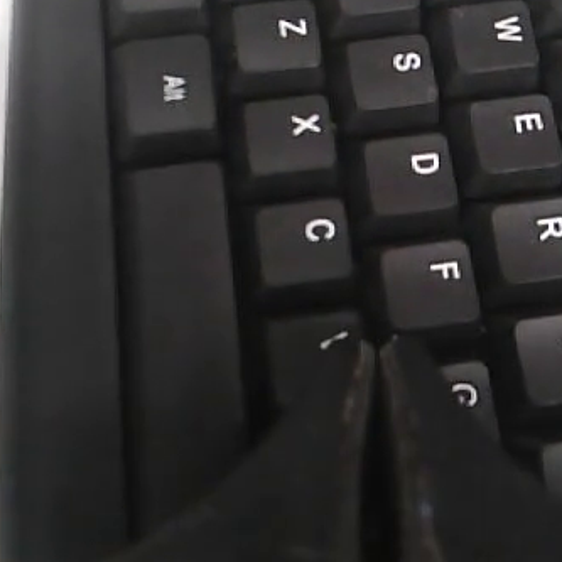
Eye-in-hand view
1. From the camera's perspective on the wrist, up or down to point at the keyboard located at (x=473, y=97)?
Direction: up.
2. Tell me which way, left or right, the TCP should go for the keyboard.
Right, as far as I can tell.
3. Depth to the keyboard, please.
14.6 cm, roughly.
